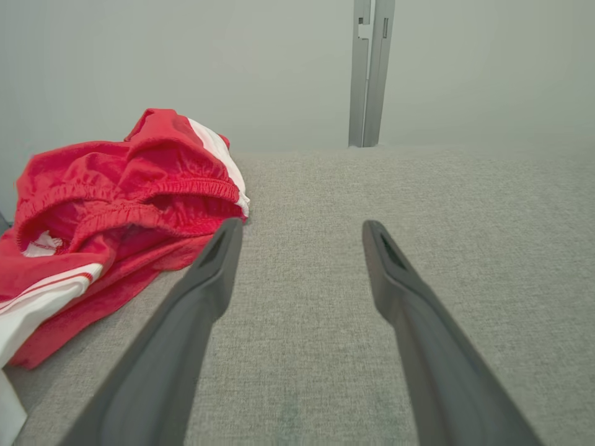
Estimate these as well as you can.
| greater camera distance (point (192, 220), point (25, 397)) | point (192, 220) |
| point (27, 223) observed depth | 20.8cm |
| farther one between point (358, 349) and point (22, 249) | point (22, 249) |
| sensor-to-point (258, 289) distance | 21.8cm |
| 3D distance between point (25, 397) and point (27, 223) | 11.5cm |
